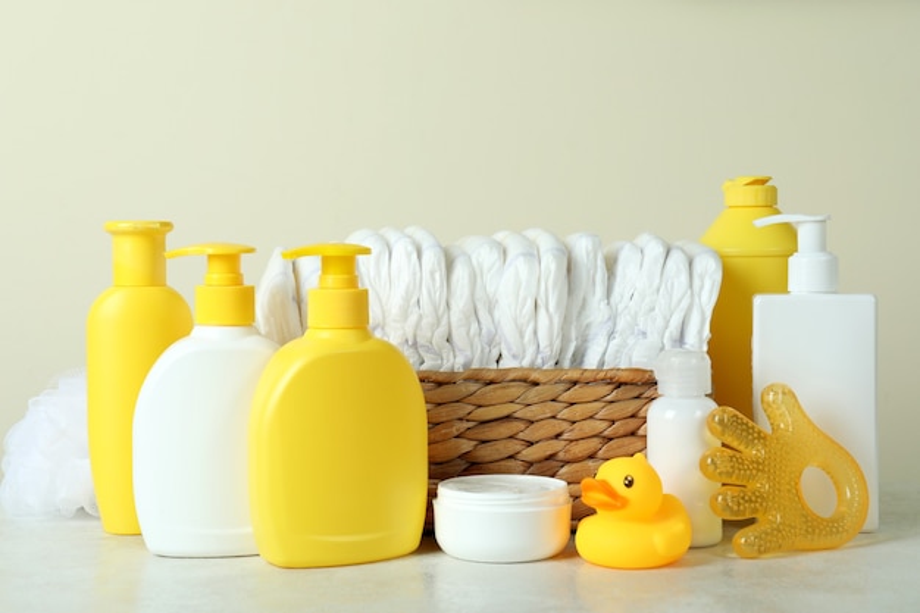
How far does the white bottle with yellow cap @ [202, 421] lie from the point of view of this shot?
104.1 centimeters.
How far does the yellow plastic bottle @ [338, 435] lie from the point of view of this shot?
101.6 centimeters.
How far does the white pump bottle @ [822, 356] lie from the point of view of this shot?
109.1 centimeters.
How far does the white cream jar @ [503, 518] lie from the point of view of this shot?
102.6 centimeters.
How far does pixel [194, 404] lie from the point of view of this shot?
104.1 centimeters.
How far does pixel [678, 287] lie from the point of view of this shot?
109.7 centimeters.
